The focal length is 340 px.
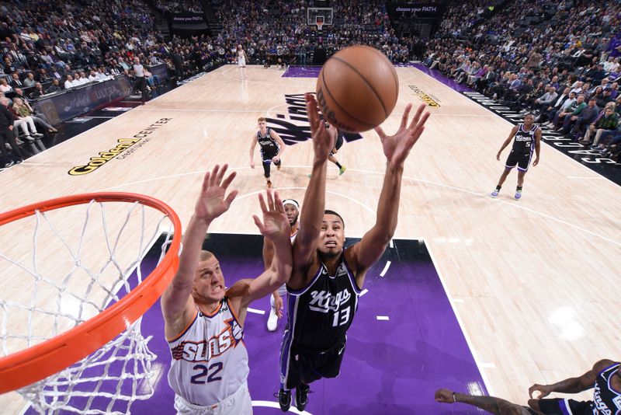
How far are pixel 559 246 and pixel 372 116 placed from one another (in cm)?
493

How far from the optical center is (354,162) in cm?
816

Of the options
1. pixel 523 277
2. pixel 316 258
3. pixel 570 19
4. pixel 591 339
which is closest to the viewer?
pixel 316 258

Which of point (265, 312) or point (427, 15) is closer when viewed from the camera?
point (265, 312)

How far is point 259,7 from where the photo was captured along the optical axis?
95.8 ft

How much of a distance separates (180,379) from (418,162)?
24.2 feet

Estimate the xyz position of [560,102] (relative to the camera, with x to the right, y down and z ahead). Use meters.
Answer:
(8.01, -3.37, 10.97)

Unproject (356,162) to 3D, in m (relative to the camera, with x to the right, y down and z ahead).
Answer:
(1.09, -1.06, 8.12)

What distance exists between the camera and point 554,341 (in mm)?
3723

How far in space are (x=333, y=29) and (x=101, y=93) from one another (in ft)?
65.8

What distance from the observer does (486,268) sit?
187 inches

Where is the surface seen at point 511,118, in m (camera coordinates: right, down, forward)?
(7.04, -3.11, 11.98)

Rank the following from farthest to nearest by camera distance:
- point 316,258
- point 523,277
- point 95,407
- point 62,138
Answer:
1. point 62,138
2. point 523,277
3. point 95,407
4. point 316,258

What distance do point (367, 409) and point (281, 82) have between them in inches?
627

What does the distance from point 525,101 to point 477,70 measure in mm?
5496

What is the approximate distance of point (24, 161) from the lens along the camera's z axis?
25.6 ft

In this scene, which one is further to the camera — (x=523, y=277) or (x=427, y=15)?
(x=427, y=15)

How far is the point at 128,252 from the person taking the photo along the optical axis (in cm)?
488

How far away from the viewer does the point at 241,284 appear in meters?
2.28

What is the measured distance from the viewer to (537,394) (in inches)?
124

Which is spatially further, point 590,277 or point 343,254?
point 590,277

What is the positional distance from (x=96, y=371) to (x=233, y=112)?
33.0 ft

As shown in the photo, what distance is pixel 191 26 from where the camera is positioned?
87.7 ft
